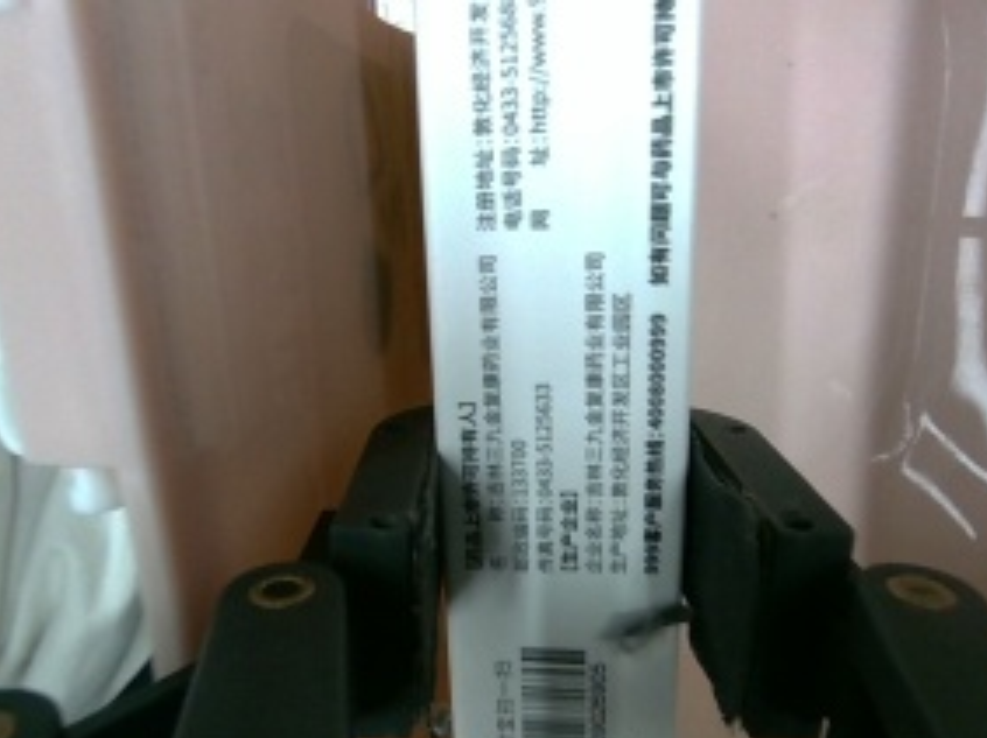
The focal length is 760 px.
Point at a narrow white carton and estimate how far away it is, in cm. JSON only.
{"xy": [558, 78], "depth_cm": 7.3}
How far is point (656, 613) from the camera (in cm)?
8.7
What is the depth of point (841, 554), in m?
0.072
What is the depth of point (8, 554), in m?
0.223
